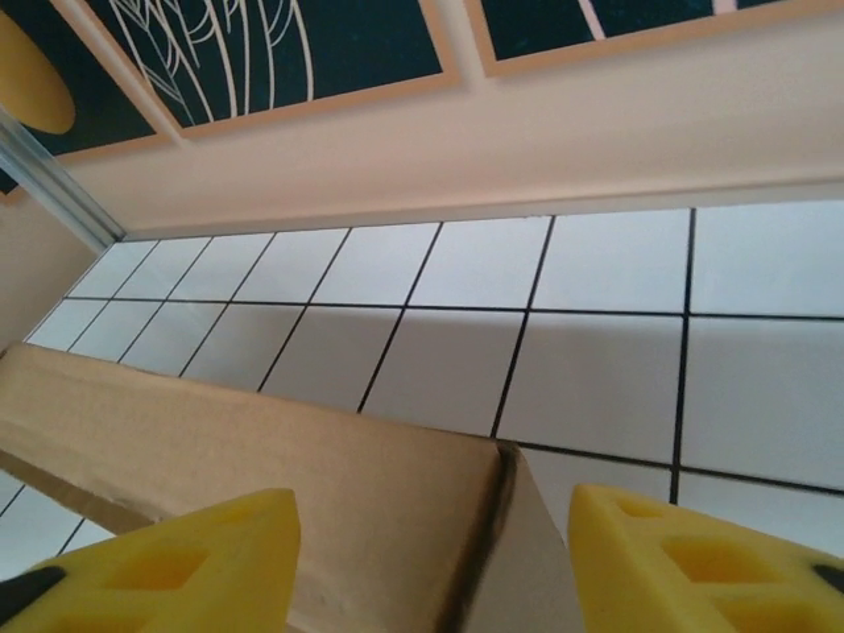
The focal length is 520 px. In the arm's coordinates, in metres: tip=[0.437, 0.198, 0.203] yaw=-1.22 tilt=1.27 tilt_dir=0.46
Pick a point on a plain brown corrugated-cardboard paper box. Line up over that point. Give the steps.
Plain brown corrugated-cardboard paper box: at (429, 533)
Spot straight below the gripper: (477, 567)
Error right in the image: about -0.010 m
Error up in the image: about 0.008 m
Image right, in the arm's axes = (cos(yaw), sin(yaw)) = (cos(-1.22), sin(-1.22)) = (0.344, -0.939)
Image up, in the arm's axes = (-sin(yaw), cos(yaw)) = (0.939, 0.344)
Move = error right * image right + error up * image up = -0.010 * (0.344, -0.939) + 0.008 * (0.939, 0.344) = (0.004, 0.012) m
Goal = tip + move = (0.437, 0.198) + (0.004, 0.012) = (0.441, 0.210) m
Distance to move = sqrt(0.004^2 + 0.012^2) = 0.013 m
Lined up to begin with (within 0.02 m)? 0.013 < 0.02, so yes
